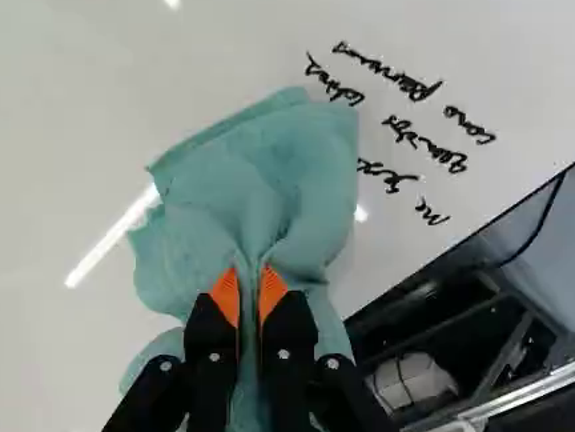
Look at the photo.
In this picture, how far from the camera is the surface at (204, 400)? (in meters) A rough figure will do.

0.10 m

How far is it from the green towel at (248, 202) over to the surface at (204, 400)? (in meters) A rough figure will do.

0.13 m

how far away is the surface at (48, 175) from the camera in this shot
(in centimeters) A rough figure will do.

34 cm

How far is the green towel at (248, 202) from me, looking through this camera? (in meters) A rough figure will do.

0.21 m

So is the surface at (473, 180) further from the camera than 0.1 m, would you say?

yep

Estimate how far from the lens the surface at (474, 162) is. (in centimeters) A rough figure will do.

24 cm

